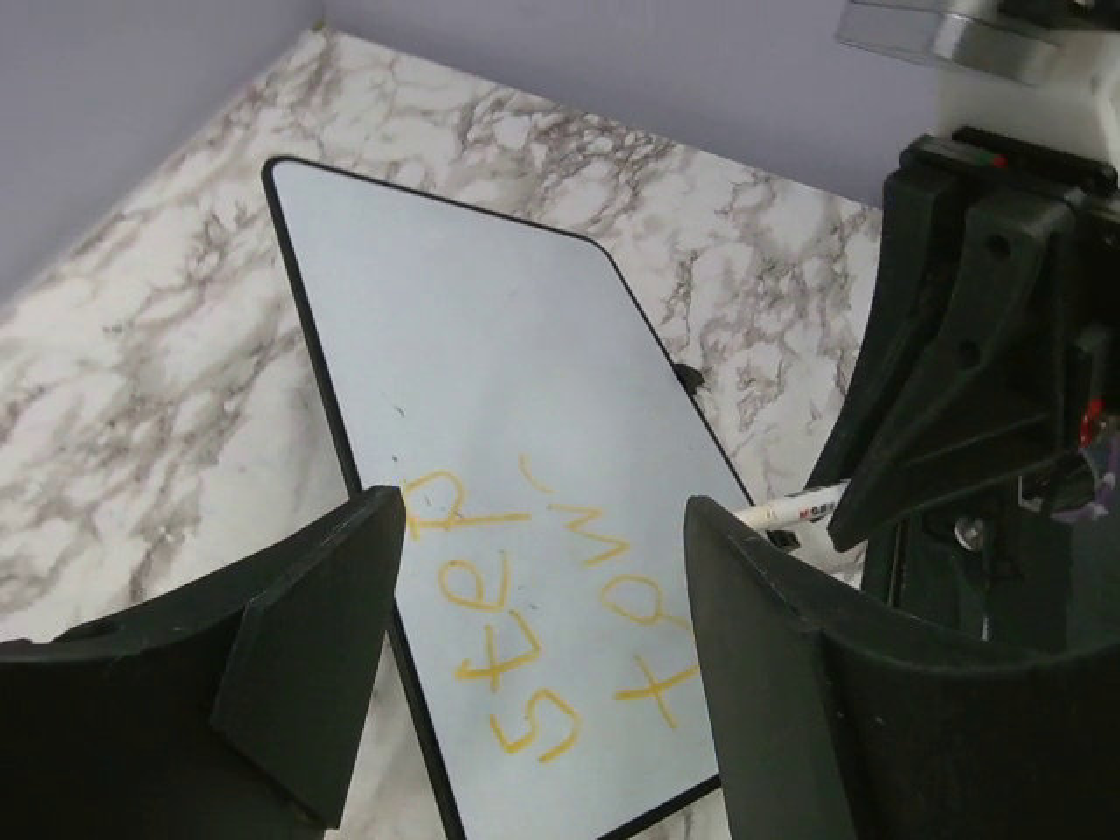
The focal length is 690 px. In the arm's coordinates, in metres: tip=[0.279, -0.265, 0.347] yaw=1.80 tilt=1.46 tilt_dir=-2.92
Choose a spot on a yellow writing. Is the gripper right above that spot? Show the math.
Yellow writing: pixel (550, 695)
Going straight down, the gripper lands at: (518, 694)
Error right in the image ~ 0.014 m
Error up in the image ~ 0.002 m
Image right, in the arm's axes = (cos(yaw), sin(yaw)) = (cos(1.80), sin(1.80)) = (-0.227, 0.974)
Image up, in the arm's axes = (-sin(yaw), cos(yaw)) = (-0.974, -0.227)
Move = error right * image right + error up * image up = 0.014 * (-0.227, 0.974) + 0.002 * (-0.974, -0.227) = (-0.005, 0.013) m
Goal = tip + move = (0.279, -0.265) + (-0.005, 0.013) = (0.274, -0.252) m
Distance to move = sqrt((-0.005)**2 + 0.013**2) = 0.014 m
Lined up (within 0.02 m)? 0.014 < 0.02, so yes
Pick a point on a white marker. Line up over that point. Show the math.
White marker: pixel (807, 506)
Going straight down, the gripper lands at: (518, 694)
Error right in the image ~ 0.093 m
Error up in the image ~ 0.038 m
Image right, in the arm's axes = (cos(yaw), sin(yaw)) = (cos(1.80), sin(1.80)) = (-0.227, 0.974)
Image up, in the arm's axes = (-sin(yaw), cos(yaw)) = (-0.974, -0.227)
Move = error right * image right + error up * image up = 0.093 * (-0.227, 0.974) + 0.038 * (-0.974, -0.227) = (-0.058, 0.082) m
Goal = tip + move = (0.279, -0.265) + (-0.058, 0.082) = (0.221, -0.183) m
Distance to move = sqrt((-0.058)**2 + 0.082**2) = 0.100 m
Lined up already (within 0.02 m)? 0.100 >= 0.02, so no
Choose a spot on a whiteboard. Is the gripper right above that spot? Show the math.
Whiteboard: pixel (499, 384)
Going straight down, the gripper lands at: (518, 694)
Error right in the image ~ -0.017 m
Error up in the image ~ 0.183 m
Image right, in the arm's axes = (cos(yaw), sin(yaw)) = (cos(1.80), sin(1.80)) = (-0.227, 0.974)
Image up, in the arm's axes = (-sin(yaw), cos(yaw)) = (-0.974, -0.227)
Move = error right * image right + error up * image up = -0.017 * (-0.227, 0.974) + 0.183 * (-0.974, -0.227) = (-0.174, -0.058) m
Goal = tip + move = (0.279, -0.265) + (-0.174, -0.058) = (0.105, -0.323) m
Distance to move = sqrt((-0.174)**2 + (-0.058)**2) = 0.183 m
Lined up (within 0.02 m)? 0.183 >= 0.02, so no
